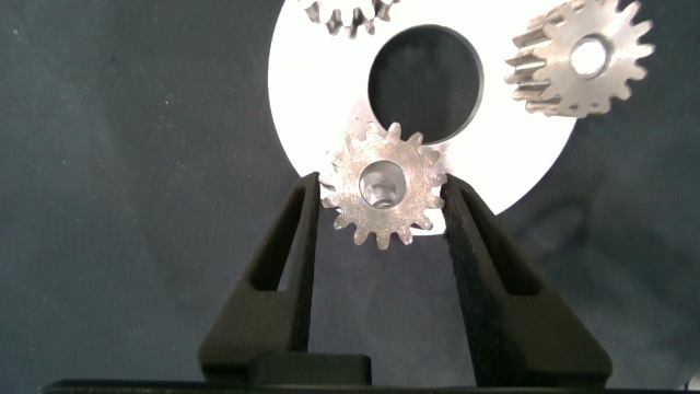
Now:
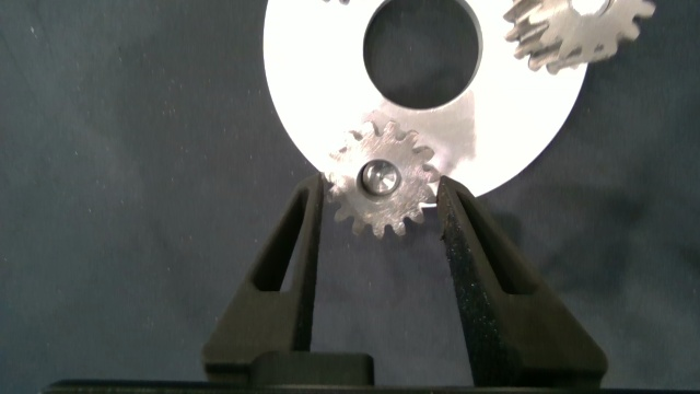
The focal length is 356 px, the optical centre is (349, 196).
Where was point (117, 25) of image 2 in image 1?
[111, 34]
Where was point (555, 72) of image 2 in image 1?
[549, 116]
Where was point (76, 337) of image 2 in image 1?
[62, 343]
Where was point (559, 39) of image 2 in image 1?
[559, 96]
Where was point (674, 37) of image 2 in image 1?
[656, 87]
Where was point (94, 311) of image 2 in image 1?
[82, 318]
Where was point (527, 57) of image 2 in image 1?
[525, 101]
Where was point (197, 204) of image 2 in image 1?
[192, 219]
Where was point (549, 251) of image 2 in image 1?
hidden
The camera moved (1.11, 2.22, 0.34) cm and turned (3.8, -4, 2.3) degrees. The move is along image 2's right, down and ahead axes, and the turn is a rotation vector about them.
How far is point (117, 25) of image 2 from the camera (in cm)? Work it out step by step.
In image 1: (111, 34)
Lens distortion: small
Without the rotation = (111, 34) rotated by (-3.8, 4, -2.3) degrees = (146, 76)
Shift in y = 76 − 25 = 51 px
Pixels from centre = 76 − 196 = -120 px
Depth = (focal length × move down − pixels from centre × move ahead) ÷ shift = (356 × 2.22 − (-120) × 0.34) ÷ 51 = (790.32 − (-40.8)) ÷ 51 = 831.12 ÷ 51 = 16.3 cm
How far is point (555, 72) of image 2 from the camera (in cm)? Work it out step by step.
In image 1: (549, 116)
Lens distortion: small
Without the rotation = (549, 116) rotated by (-3.8, 4, -2.3) degrees = (577, 129)
Shift in y = 129 − 72 = 57 px
Pixels from centre = 129 − 196 = -67 px
Depth = (focal length × move down − pixels from centre × move ahead) ÷ shift = (356 × 2.22 − (-67) × 0.34) ÷ 57 = (790.32 − (-22.78)) ÷ 57 = 813.1 ÷ 57 = 14.3 cm
